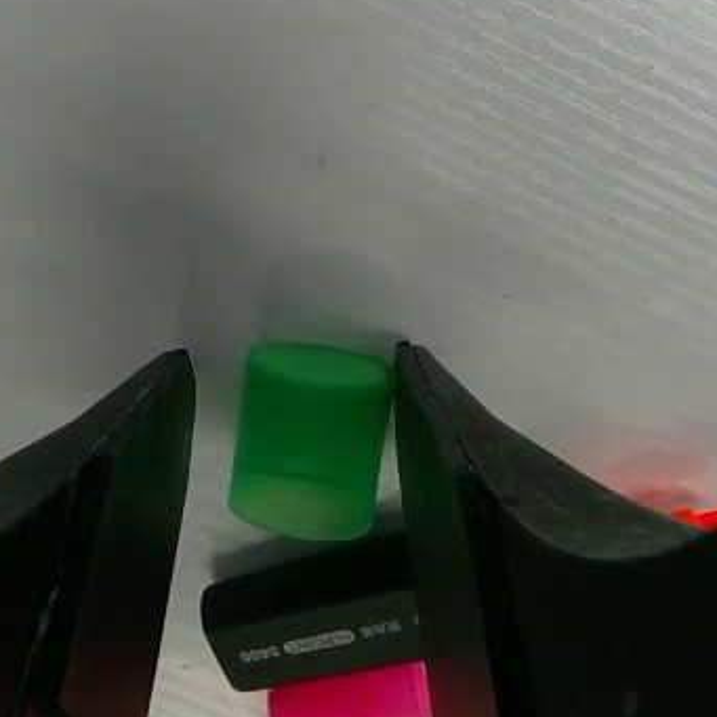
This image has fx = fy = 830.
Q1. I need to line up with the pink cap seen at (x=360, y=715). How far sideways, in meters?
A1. 0.013 meters to the right.

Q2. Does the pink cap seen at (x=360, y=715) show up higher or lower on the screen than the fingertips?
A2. Lower.

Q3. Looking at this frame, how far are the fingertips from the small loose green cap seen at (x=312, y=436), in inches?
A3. 0.7 inches.

